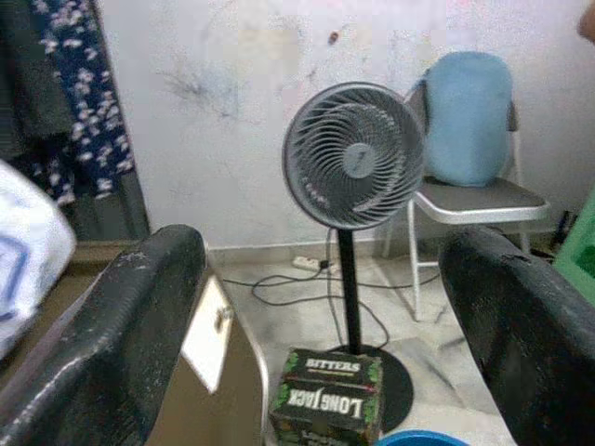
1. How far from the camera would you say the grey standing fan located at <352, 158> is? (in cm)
~64.1 cm
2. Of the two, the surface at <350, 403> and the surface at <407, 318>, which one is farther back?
The surface at <407, 318>
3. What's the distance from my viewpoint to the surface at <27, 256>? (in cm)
~27.0 cm
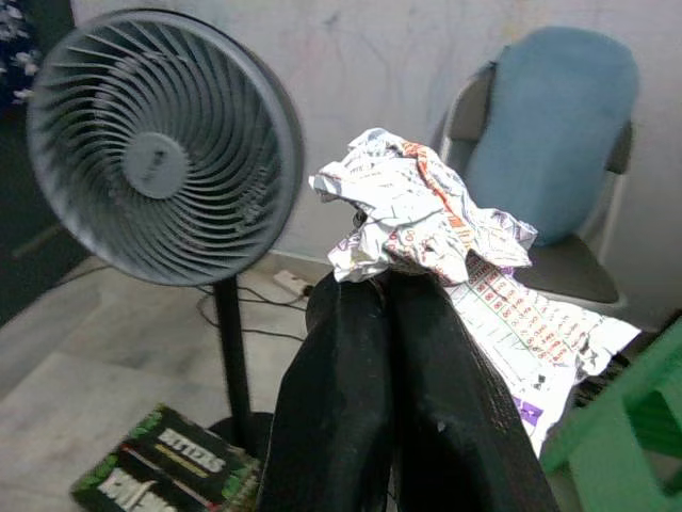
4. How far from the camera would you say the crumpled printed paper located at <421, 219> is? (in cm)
~8.0 cm
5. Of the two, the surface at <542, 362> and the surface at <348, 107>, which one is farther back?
The surface at <348, 107>
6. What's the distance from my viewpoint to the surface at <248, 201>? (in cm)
~40.9 cm
